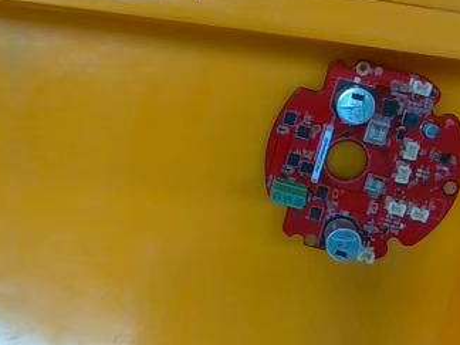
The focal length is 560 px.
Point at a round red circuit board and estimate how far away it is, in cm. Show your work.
Location: (412, 168)
Endpoints: (339, 260), (388, 68)
Size in pixels = √((388 - 339)² + (260 - 68)²) = 198 px
True size ≈ 8.9 cm
Distance from the camera = focal length · true size / size in pixels = 560 · 8.9 / 198 = 25.2 cm
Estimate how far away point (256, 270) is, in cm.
28.1
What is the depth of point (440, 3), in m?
0.185
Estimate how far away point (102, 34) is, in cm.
24.2
